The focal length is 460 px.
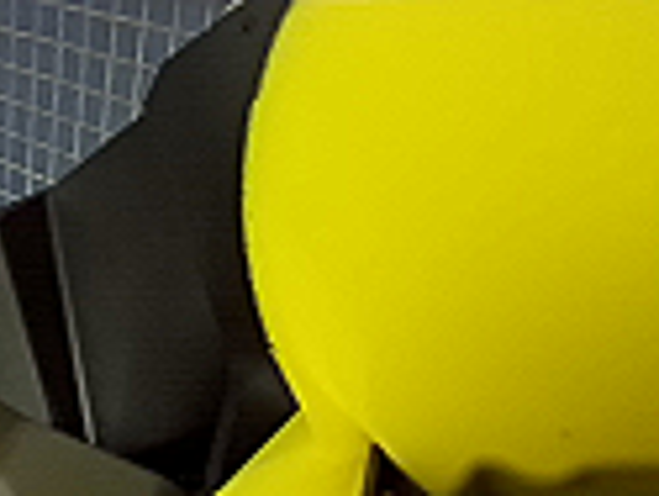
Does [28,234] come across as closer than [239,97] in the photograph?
No

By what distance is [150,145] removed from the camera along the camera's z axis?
0.345 metres

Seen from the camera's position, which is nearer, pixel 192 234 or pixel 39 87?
pixel 192 234

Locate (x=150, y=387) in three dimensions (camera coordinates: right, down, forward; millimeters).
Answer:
(-135, 105, 348)

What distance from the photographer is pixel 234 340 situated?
0.288 m

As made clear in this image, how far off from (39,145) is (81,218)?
1.454 ft

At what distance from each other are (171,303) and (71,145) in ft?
1.644

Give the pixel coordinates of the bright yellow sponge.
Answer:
(529, 229)

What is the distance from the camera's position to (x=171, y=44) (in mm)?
579

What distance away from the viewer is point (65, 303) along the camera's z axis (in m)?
0.394

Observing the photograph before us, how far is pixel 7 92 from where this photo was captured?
0.736m

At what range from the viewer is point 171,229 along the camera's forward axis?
328mm

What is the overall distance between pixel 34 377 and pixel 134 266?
0.410ft

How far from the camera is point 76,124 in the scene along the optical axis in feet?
2.251

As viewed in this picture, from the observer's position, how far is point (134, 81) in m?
0.617

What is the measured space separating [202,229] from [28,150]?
2.042 ft

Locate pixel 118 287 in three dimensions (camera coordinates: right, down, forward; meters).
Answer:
(-0.163, 0.031, 0.361)

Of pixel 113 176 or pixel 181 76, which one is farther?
pixel 113 176
